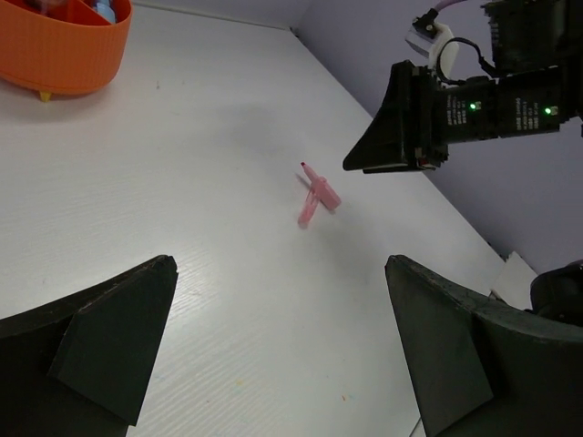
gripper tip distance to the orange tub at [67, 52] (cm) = 32
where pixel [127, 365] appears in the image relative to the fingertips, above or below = below
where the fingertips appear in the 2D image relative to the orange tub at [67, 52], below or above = below
